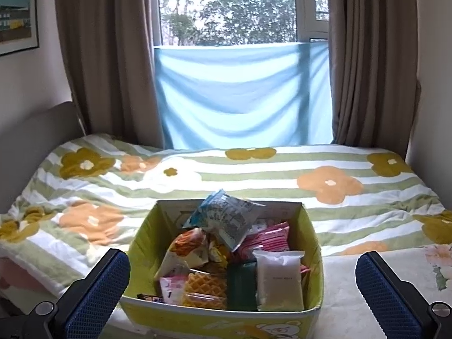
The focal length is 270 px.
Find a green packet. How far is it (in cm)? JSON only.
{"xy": [241, 291], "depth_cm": 40.4}
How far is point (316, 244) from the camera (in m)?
0.448
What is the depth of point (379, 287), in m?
0.092
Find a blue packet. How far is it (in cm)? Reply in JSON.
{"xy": [224, 216], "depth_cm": 46.4}
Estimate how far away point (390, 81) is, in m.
1.380
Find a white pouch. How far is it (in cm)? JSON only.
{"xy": [281, 286], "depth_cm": 38.9}
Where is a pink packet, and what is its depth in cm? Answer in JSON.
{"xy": [268, 240], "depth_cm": 46.3}
